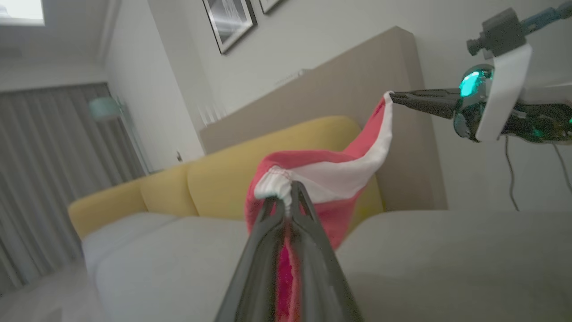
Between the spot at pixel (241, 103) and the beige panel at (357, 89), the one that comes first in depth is the beige panel at (357, 89).
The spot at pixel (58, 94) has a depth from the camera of 2.55 m.
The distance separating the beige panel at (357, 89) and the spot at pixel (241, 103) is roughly 1.08 m.
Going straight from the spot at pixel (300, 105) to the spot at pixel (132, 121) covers 2.65 m.
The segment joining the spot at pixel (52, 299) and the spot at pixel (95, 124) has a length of 2.12 m.
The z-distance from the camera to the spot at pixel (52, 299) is 1.61 m.
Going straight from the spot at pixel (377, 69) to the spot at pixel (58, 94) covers 3.65 m.
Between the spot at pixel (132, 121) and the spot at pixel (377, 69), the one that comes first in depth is the spot at pixel (377, 69).
